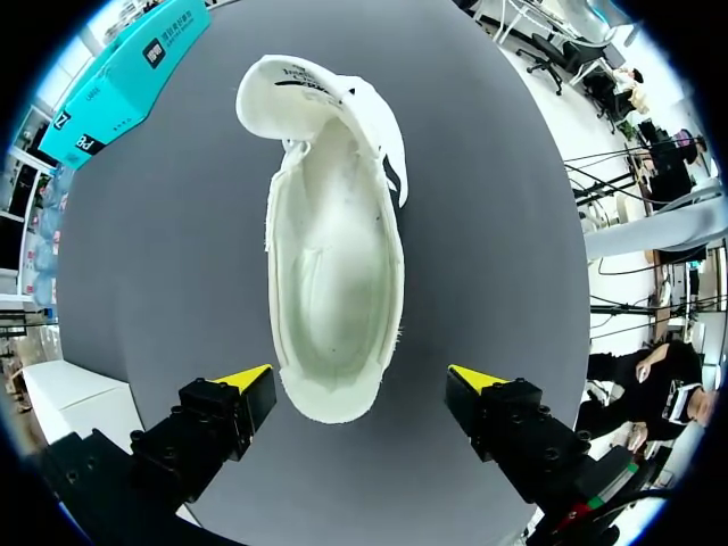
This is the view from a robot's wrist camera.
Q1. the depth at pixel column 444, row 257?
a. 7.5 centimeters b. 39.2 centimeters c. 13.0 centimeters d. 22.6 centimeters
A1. d. 22.6 centimeters

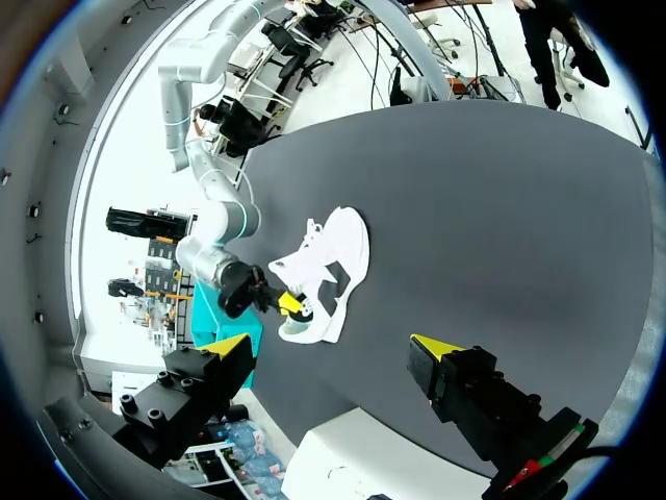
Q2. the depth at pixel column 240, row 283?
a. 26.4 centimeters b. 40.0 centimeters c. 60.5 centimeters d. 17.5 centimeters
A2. b. 40.0 centimeters

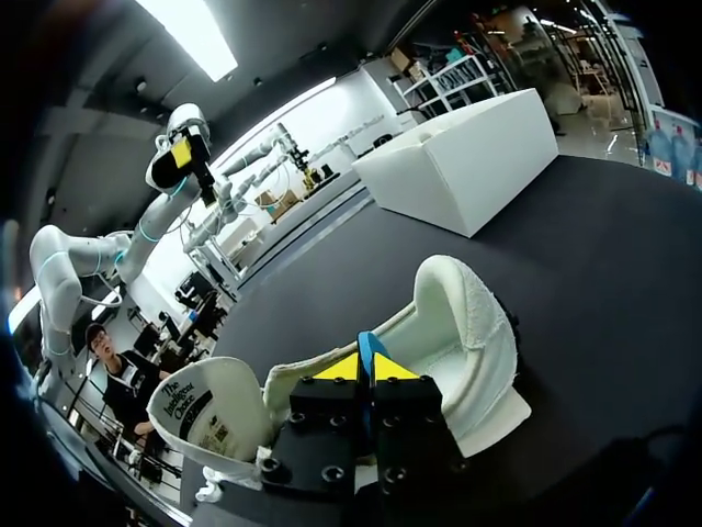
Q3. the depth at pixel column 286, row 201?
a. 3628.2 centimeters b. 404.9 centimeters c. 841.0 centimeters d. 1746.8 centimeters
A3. b. 404.9 centimeters

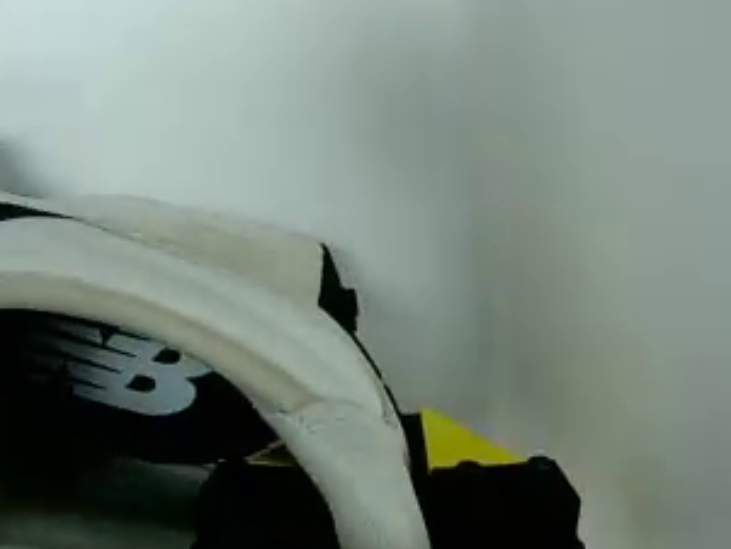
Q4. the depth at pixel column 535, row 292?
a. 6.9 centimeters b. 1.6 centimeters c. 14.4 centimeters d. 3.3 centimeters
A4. c. 14.4 centimeters

